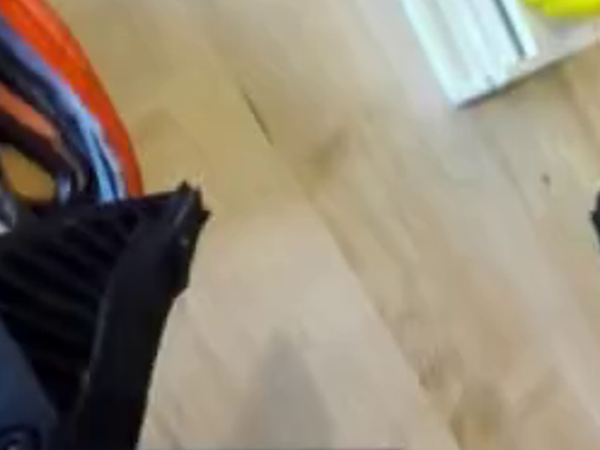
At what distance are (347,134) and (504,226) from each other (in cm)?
12.6

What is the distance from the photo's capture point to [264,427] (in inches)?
19.50

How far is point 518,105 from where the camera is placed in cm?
59.6

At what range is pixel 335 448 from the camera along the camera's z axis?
509 mm

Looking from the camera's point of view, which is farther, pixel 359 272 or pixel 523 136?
pixel 523 136

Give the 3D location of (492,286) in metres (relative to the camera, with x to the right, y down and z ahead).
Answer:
(0.124, 0.040, 0.567)

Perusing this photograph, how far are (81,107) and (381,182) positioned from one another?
0.208 meters

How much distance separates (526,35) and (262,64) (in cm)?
16.5

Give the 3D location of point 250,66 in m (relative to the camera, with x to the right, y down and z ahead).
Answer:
(-0.029, -0.094, 0.520)

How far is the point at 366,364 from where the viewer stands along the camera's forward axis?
524 mm

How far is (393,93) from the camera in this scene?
0.557m

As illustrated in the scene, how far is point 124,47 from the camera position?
49.1 centimetres

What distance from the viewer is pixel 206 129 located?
19.83 inches

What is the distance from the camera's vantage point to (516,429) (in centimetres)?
56.0

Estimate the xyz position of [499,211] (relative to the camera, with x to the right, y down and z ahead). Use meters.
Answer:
(0.132, -0.009, 0.578)

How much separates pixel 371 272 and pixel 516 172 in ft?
0.435

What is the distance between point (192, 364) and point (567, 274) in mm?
264

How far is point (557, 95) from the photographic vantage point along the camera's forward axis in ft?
2.009

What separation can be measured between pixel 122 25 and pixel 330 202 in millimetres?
155
